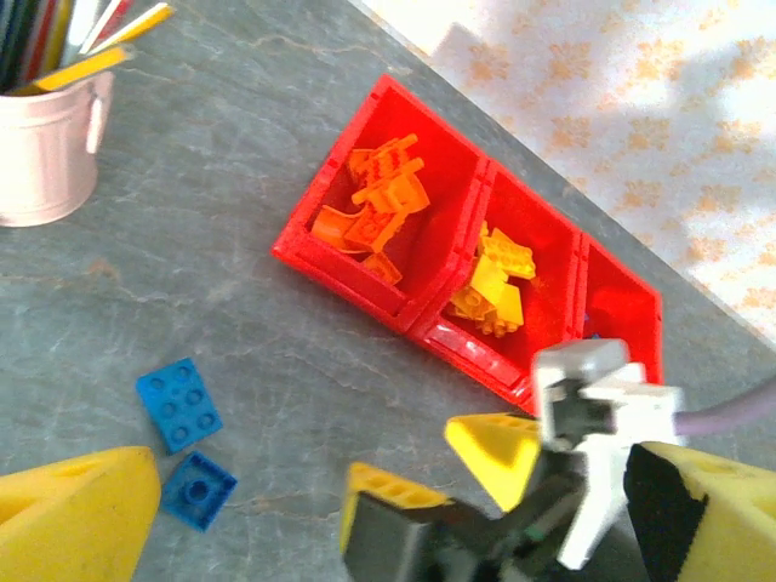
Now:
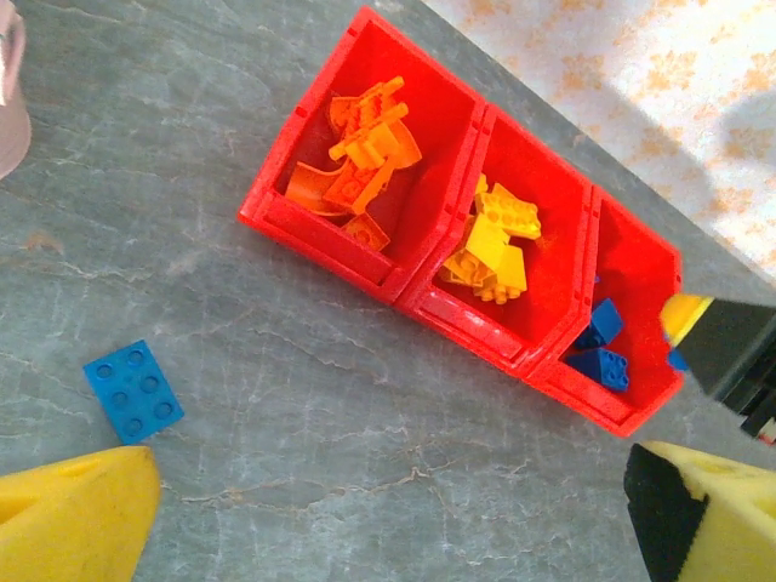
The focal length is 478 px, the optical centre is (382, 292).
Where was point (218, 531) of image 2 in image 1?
[248, 535]
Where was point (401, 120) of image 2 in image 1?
[415, 172]
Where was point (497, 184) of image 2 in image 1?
[496, 230]
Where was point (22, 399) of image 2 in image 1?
[82, 407]
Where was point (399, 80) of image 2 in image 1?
[413, 137]
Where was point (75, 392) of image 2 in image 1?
[127, 402]
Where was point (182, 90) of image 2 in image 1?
[223, 139]
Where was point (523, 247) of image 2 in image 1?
[519, 286]
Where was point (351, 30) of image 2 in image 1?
[373, 95]
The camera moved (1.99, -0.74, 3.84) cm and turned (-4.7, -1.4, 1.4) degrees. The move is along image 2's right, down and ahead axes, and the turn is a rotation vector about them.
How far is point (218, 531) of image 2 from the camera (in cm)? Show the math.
Match in image 1: (248, 535)
Lens distortion: small
With the camera's turn undone = (248, 535) rotated by (4.7, 1.4, -1.4) degrees = (270, 489)
Parallax in x = 270 - 218 = 52 px
Pixels from centre = 270 - 382 = -112 px
Depth = (focal length * move right - pixels from centre * move ahead) / parallax = (478 * 1.99 - (-112) * 3.84) / 52 = (951.22 - (-430.08)) / 52 = 1381.3 / 52 = 26.6 cm
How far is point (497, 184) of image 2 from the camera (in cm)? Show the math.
Match in image 1: (496, 230)
Lens distortion: small
With the camera's turn undone = (496, 230) rotated by (4.7, 1.4, -1.4) degrees = (508, 186)
Parallax in x = 508 - 497 = 11 px
Pixels from centre = 508 - 382 = 126 px
Depth = (focal length * move right - pixels from centre * move ahead) / parallax = (478 * 1.99 - 126 * 3.84) / 11 = (951.22 - 483.84) / 11 = 467.38 / 11 = 42.5 cm
